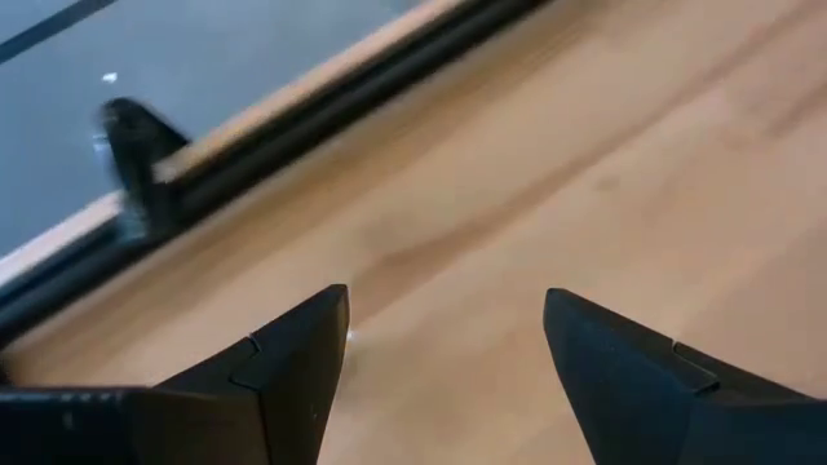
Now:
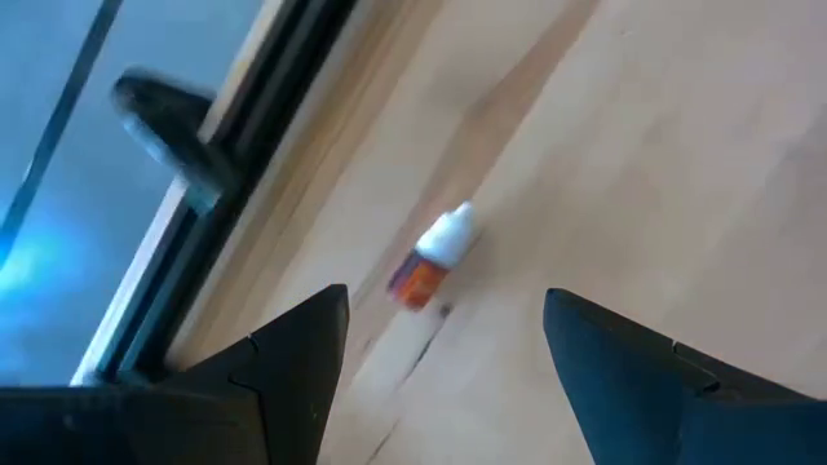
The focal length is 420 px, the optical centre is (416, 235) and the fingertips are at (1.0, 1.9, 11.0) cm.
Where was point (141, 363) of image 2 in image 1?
out of view
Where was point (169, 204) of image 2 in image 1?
[93, 214]
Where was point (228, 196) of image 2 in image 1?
[148, 238]
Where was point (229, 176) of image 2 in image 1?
[164, 221]
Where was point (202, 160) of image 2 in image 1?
[143, 196]
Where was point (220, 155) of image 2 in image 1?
[165, 200]
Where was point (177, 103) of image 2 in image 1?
[152, 135]
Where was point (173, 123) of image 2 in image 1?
[136, 148]
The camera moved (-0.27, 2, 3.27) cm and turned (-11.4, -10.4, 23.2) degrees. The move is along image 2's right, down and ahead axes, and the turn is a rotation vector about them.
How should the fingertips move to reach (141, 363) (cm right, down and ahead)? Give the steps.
Match in image 1: out of view, so can't triangulate
Depth ≈ 22.3 cm
Right of the camera ≈ -14.8 cm
Down from the camera ≈ 6.9 cm
Offset = (right, down, depth) − fingertips = (-14.8, 6.9, 22.3) − (1.0, 1.9, 11.0) = (-15.8, 5.0, 11.3) cm
Between the fingers? no
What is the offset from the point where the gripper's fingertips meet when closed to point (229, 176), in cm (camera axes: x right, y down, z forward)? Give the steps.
Match in image 1: (164, 221)
Lens distortion: small
Without the rotation = (164, 221) rotated by (11.4, 10.4, -23.2) degrees = (254, 222)
Disparity in y = 222 − 176 = 46 px
Pixels from centre = 222 − 235 = -13 px
Depth = (focal length × move down − pixels from centre × move ahead) / disparity = (420 × 2 − (-13) × 3.27) / 46 = (840 − (-42.51)) / 46 = 882.51 / 46 = 19.2 cm
Right of the camera = (x − centre x) × depth / focal length = (229 − 416) × 19.2 / 420 = -8.5 cm
Down from the camera = (y − centre y) × depth / focal length = (176 − 235) × 19.2 / 420 = -2.7 cm
Offset = (right, down, depth) − fingertips = (-8.5, -2.7, 19.2) − (1.0, 1.9, 11.0) = (-9.5, -4.6, 8.2) cm
Between the fingers? no
